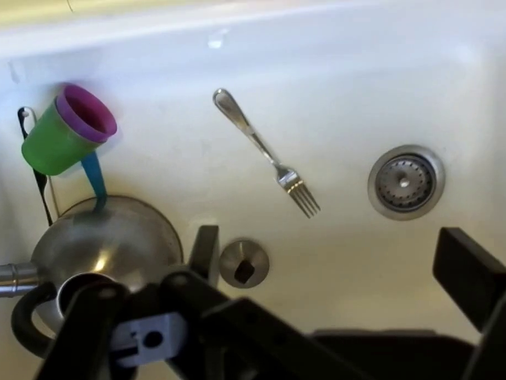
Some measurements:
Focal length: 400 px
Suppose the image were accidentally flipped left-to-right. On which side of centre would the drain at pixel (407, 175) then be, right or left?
left
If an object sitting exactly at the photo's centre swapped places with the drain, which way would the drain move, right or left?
left
